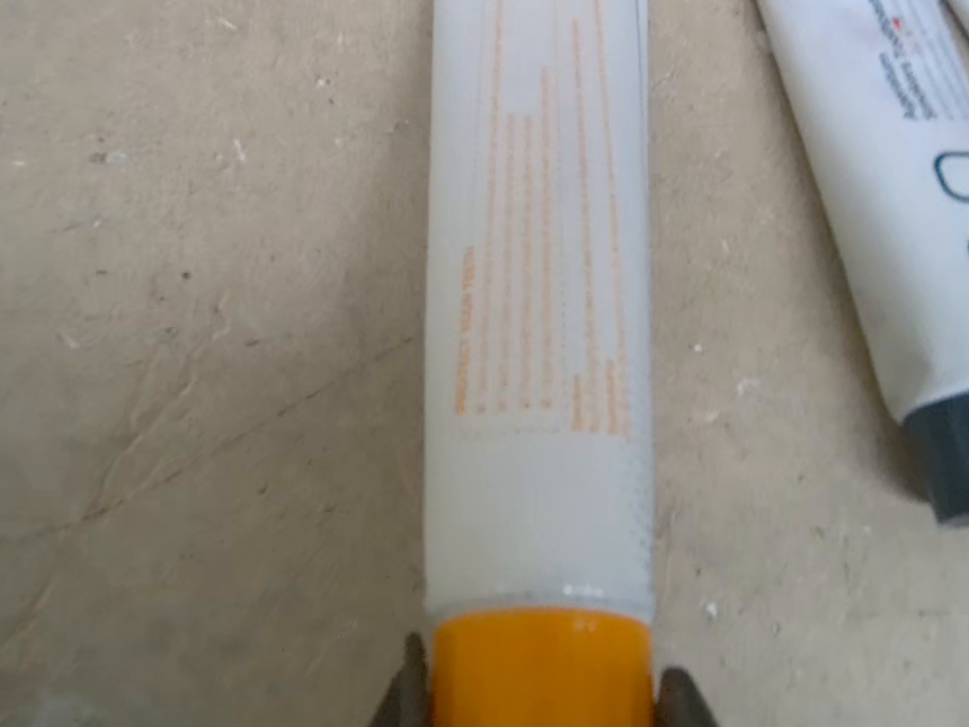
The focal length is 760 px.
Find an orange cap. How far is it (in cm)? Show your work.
Position in the image: (538, 677)
Endpoints: (433, 715), (651, 715)
Span in the image = 651 - 433 = 218 px
Real span ≈ 2.4 cm
Distance from the camera = focal length · real span / span in the image = 760 · 2.4 / 218 = 8.4 cm
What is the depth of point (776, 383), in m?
0.15
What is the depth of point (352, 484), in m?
0.13
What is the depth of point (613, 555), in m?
0.09
